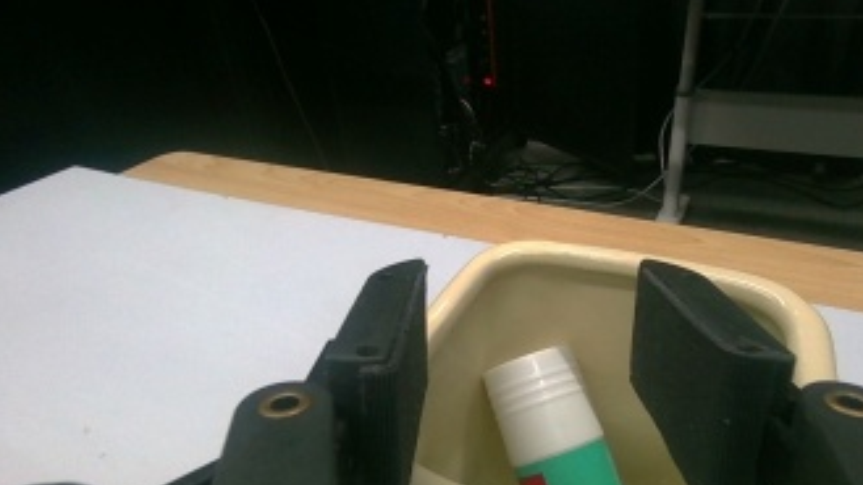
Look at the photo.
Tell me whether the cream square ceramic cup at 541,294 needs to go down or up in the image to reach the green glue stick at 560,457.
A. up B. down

B

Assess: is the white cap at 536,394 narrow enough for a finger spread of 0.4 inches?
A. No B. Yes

A

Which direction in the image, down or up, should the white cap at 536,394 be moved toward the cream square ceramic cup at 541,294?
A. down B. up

B

